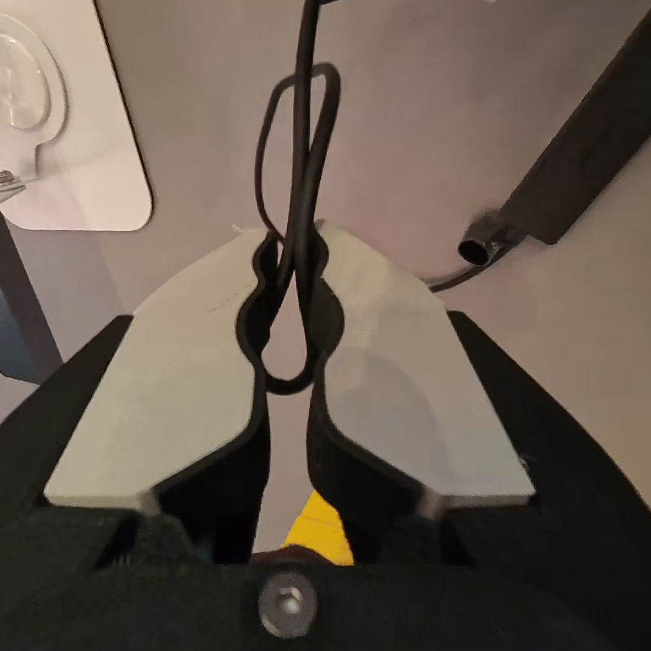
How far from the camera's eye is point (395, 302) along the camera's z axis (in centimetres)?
9.8

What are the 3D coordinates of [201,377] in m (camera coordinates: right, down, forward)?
(-0.021, 0.008, 0.080)

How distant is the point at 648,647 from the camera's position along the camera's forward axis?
0.056 m

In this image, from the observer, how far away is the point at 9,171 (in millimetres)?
338

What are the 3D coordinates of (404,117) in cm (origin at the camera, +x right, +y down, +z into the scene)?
(4.1, -11.3, 25.0)

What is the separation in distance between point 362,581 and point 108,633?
26 millimetres

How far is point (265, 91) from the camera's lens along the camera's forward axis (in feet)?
0.867

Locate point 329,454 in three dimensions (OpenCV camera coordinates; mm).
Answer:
(0, 18, 72)

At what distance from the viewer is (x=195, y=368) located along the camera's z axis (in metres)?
0.082

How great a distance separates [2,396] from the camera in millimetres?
578

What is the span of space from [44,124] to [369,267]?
325 mm

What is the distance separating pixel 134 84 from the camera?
0.943 feet

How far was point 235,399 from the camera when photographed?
77 mm

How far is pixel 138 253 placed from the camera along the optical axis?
1.216 feet
